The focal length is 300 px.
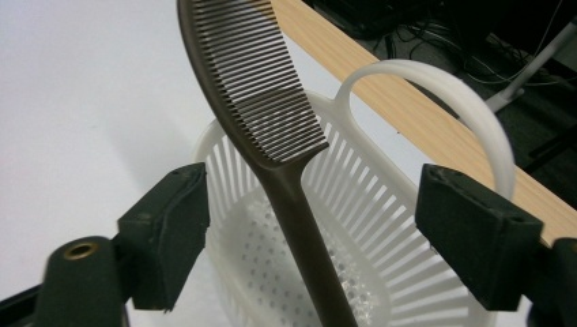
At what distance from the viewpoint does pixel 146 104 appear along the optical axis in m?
0.269

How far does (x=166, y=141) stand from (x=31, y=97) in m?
0.129

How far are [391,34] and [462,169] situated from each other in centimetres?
144.2

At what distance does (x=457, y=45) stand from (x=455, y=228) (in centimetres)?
163.4

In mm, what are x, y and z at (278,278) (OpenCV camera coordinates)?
(-6, 75, 192)

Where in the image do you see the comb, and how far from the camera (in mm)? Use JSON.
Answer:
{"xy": [259, 87], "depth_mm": 133}

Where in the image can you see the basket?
(400, 225)

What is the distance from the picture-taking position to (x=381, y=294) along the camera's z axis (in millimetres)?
182

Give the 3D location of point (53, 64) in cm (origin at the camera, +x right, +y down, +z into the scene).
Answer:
(-22.6, -9.5, 28.3)

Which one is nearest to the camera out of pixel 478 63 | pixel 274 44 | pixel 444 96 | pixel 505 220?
pixel 505 220

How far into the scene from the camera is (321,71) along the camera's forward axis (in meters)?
0.324

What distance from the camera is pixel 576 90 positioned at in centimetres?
137.7

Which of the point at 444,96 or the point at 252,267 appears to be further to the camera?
the point at 252,267

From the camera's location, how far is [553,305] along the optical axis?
59 mm

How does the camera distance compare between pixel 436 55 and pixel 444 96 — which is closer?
pixel 444 96

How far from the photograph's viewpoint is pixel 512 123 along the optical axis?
1239 mm

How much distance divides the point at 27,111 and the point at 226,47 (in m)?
0.234

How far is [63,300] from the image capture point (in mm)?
48

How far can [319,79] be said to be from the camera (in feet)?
1.036
